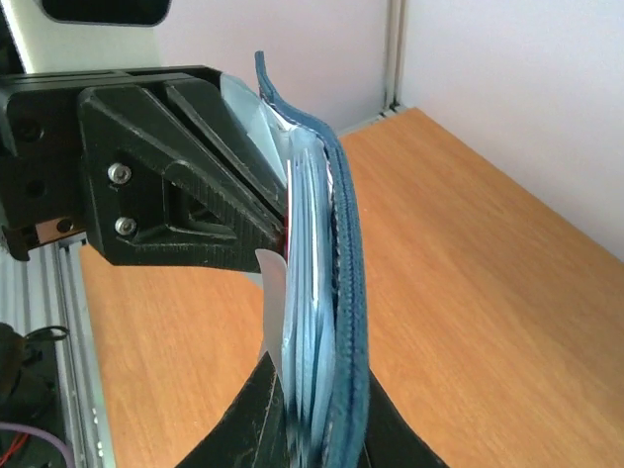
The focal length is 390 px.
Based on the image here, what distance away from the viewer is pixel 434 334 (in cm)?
50.3

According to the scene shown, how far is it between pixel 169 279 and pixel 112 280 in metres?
0.09

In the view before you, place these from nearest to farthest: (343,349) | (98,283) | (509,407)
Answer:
1. (343,349)
2. (509,407)
3. (98,283)

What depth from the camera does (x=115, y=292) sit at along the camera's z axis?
1.929 ft

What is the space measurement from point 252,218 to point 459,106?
0.69 metres

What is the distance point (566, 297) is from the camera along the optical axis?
1.703 ft

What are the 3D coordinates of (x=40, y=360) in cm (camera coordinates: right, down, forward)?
(-36.4, 17.0, 51.3)

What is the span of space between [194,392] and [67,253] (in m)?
0.35

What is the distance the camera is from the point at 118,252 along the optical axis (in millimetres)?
143

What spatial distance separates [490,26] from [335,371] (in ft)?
2.17

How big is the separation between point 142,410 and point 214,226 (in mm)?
440

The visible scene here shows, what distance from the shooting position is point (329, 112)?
31.81 inches

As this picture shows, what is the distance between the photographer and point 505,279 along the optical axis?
1.783ft

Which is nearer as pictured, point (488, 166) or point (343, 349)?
point (343, 349)

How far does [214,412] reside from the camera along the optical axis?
0.47m

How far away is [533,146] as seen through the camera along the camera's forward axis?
1.973 feet

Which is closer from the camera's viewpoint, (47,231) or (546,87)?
(47,231)

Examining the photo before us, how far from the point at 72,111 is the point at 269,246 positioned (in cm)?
7.8

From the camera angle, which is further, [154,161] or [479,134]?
[479,134]

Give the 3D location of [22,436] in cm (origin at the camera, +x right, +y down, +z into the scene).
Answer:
(-34.0, 23.8, 45.0)

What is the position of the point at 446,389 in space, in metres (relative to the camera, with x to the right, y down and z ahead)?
(0.159, 0.184, 0.460)

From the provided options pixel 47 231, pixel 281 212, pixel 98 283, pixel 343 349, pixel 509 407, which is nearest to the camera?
pixel 343 349

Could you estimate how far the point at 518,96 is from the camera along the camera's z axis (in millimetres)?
586
